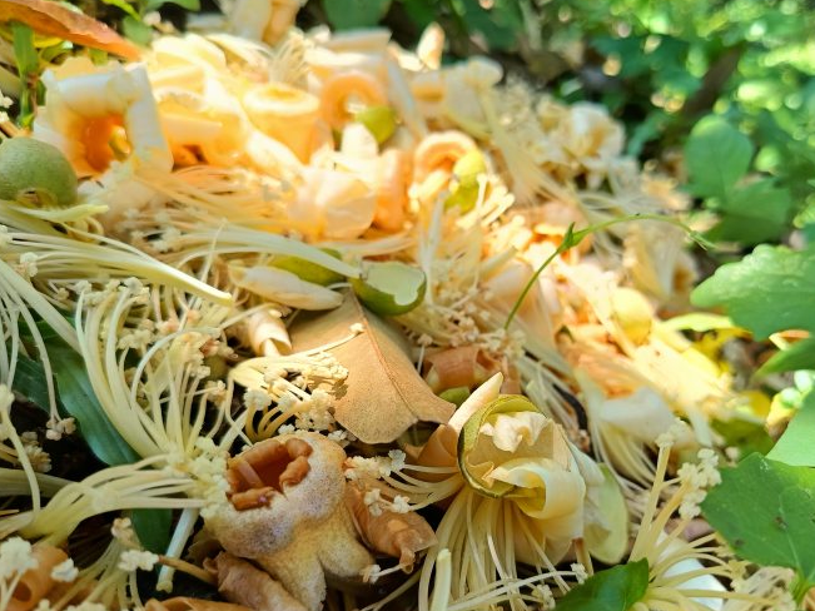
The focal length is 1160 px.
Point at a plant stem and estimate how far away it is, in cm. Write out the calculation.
Location: (579, 237)
Edges: (503, 324), (674, 217)
Apparent size = sqrt((674 - 503)^2 + (324 - 217)^2) = 202 px
True size: about 5.6 cm
Depth = focal length * true size / apparent size = 1160 * 5.6 / 202 = 32.2 cm
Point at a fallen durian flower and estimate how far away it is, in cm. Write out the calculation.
Location: (496, 491)
Edges: (486, 586), (501, 376)
Apparent size = sqrt((501 - 486)^2 + (586 - 376)^2) = 211 px
True size: about 5.1 cm
Depth = focal length * true size / apparent size = 1160 * 5.1 / 211 = 28.0 cm
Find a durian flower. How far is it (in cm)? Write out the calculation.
Location: (102, 117)
Edges: (41, 80), (172, 158)
Apparent size = sqrt((172 - 41)^2 + (158 - 80)^2) = 152 px
True size: about 4.1 cm
Depth = focal length * true size / apparent size = 1160 * 4.1 / 152 = 31.3 cm
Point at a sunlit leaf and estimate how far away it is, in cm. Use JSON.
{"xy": [775, 292], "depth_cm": 33.4}
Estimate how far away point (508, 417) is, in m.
0.28
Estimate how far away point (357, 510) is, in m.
0.27
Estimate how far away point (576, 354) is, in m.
0.36
